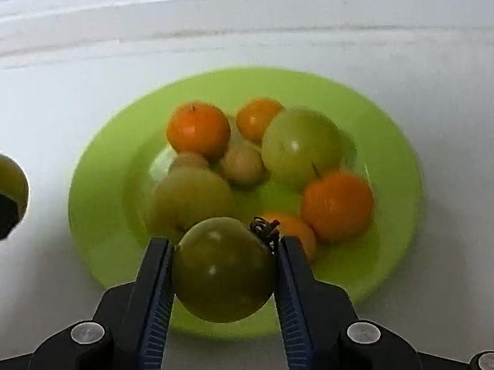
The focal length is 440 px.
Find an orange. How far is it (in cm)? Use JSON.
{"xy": [339, 201], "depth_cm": 22.5}
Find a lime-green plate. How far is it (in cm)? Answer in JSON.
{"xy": [127, 158], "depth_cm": 30.2}
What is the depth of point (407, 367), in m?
0.07
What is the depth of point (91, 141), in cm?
30.8
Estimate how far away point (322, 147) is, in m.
0.25
